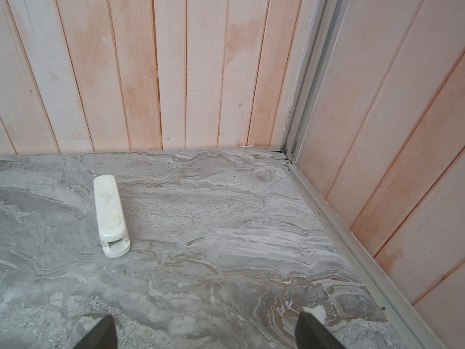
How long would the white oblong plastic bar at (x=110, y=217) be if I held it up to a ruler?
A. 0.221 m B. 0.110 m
B. 0.110 m
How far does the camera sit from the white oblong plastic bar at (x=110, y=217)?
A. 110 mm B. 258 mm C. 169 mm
B. 258 mm
